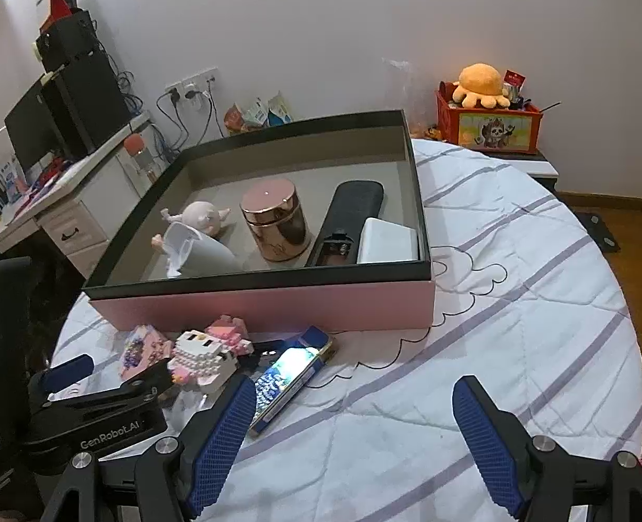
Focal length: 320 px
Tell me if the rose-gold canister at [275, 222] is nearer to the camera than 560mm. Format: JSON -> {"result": true}
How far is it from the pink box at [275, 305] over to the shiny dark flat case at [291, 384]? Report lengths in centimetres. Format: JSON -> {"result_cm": 4.7}
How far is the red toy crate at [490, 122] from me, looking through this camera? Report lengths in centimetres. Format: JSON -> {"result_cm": 79.8}
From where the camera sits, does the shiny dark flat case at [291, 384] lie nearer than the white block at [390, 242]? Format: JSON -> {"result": true}
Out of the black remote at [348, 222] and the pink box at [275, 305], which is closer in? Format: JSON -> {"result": "pink box"}
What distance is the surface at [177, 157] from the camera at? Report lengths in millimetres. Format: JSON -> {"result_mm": 351}
